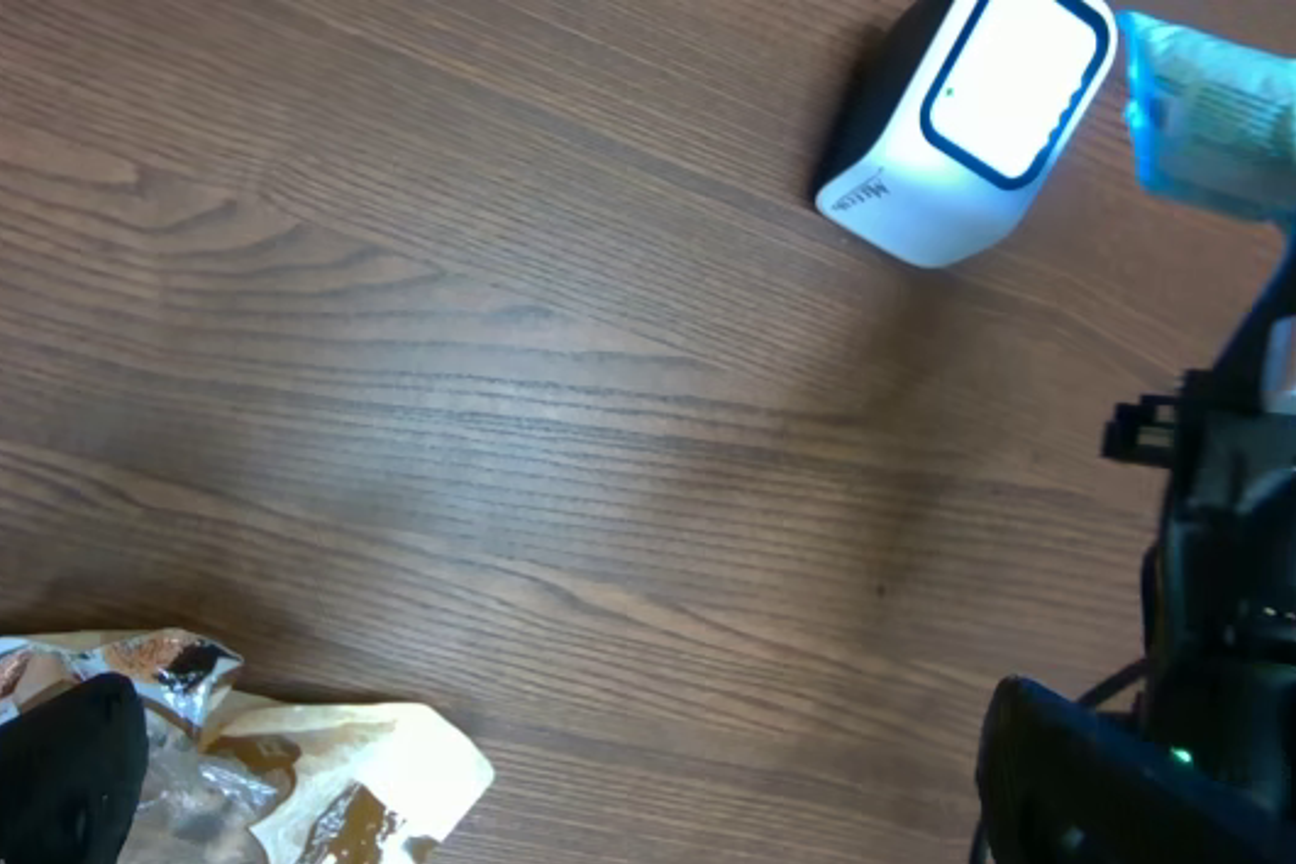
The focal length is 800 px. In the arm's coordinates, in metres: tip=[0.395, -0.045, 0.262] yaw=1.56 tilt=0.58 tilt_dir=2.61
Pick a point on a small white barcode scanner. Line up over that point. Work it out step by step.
Small white barcode scanner: pixel (975, 86)
Going straight down, the gripper lands at: (363, 535)
Error right in the image: about 0.265 m
Error up in the image: about 0.211 m
Image right, in the arm's axes = (cos(yaw), sin(yaw)) = (cos(1.56), sin(1.56)) = (0.011, 1.000)
Image up, in the arm's axes = (-sin(yaw), cos(yaw)) = (-1.000, 0.011)
Move = error right * image right + error up * image up = 0.265 * (0.011, 1.000) + 0.211 * (-1.000, 0.011) = (-0.208, 0.267) m
Target = tip + move = (0.395, -0.045) + (-0.208, 0.267) = (0.187, 0.222) m
Distance to move = sqrt((-0.208)^2 + 0.267^2) = 0.338 m
Lined up already (within 0.02 m)? 0.338 >= 0.02, so no
